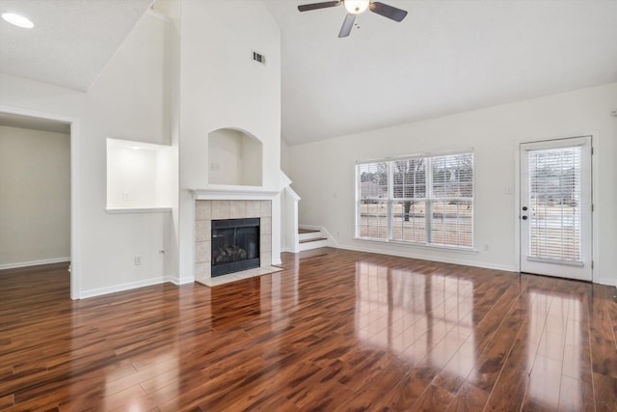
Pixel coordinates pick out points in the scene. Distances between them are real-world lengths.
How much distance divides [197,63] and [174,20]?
692 mm

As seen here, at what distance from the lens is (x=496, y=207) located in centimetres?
511

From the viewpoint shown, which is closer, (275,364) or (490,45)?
(275,364)

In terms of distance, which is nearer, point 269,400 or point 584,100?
point 269,400

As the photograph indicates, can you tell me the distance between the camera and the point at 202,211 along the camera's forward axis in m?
4.44

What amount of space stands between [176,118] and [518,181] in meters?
5.44

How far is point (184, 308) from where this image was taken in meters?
3.31

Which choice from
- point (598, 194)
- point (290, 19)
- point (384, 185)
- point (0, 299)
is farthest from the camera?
point (384, 185)

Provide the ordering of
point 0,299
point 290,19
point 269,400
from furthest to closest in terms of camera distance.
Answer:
point 290,19, point 0,299, point 269,400

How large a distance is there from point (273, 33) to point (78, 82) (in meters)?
3.19

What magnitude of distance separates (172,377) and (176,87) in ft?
12.4

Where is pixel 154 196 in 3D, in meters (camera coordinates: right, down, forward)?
(-2.43, -0.15, 4.69)

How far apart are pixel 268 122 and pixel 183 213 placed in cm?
218

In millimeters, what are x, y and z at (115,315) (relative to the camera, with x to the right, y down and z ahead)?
(-2041, 1150, 3133)

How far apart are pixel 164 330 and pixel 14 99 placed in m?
3.04

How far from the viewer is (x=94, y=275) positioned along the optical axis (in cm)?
379

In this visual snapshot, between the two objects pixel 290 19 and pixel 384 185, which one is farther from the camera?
pixel 384 185

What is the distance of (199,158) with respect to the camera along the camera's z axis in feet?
14.4

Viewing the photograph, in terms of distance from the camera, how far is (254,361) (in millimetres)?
2203

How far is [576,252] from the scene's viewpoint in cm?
445

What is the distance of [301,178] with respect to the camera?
27.2 feet

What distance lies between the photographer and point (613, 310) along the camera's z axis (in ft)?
10.7

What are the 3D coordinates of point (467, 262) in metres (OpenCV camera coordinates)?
(2.91, 1.04, 5.44)
